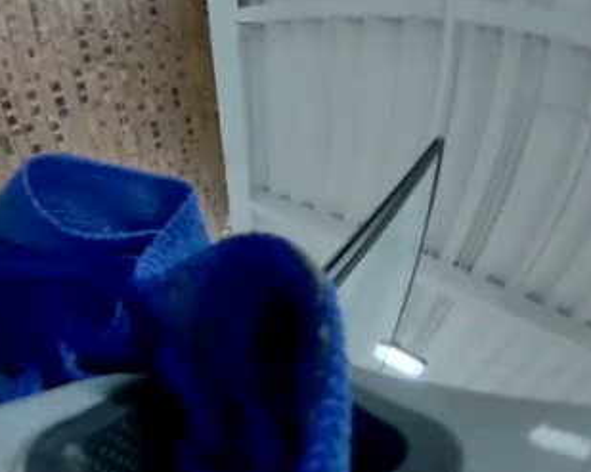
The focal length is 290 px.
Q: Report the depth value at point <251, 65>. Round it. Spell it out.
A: six feet
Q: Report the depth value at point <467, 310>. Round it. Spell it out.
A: six feet
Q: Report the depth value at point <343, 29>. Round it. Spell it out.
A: five feet
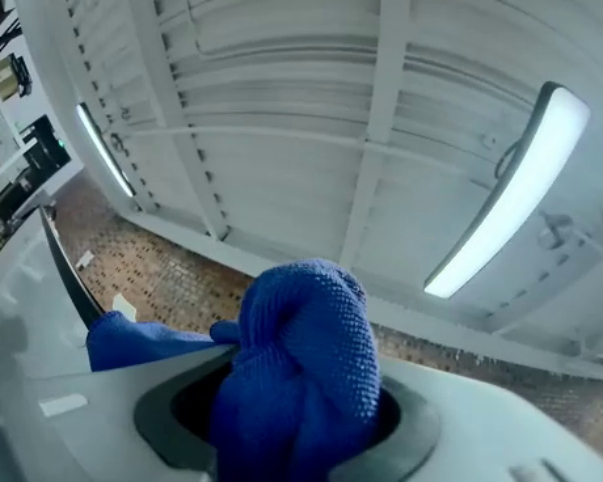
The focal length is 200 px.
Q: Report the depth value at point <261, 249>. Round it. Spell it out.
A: seven feet
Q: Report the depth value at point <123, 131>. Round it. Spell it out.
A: five feet
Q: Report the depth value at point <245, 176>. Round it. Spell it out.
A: five feet
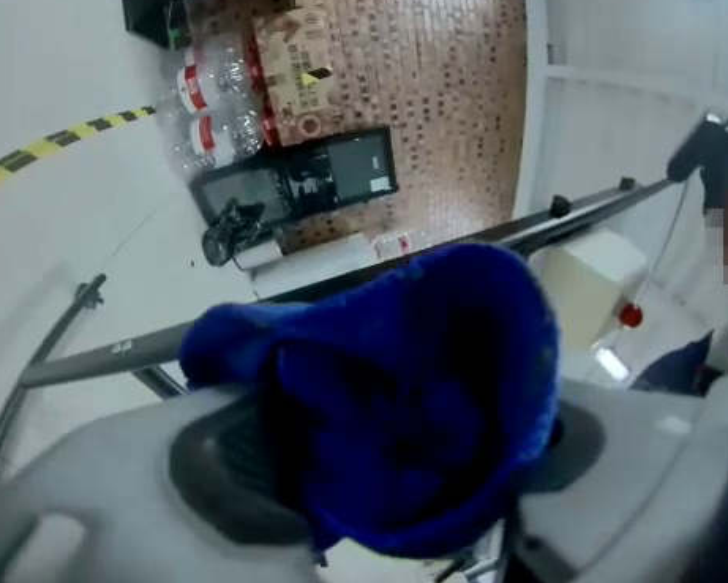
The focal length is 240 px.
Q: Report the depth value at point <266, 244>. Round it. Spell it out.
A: four feet
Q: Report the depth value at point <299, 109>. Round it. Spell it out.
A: three feet
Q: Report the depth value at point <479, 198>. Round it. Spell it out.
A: six feet
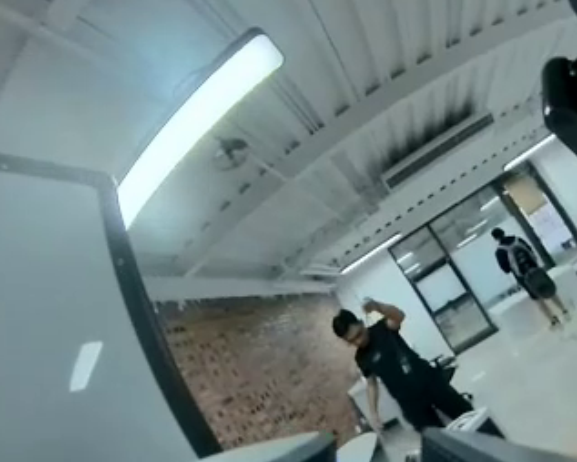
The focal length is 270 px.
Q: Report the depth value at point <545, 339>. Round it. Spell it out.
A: seven feet
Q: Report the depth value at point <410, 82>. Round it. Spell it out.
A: six feet
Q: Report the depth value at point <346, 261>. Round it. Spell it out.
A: thirteen feet
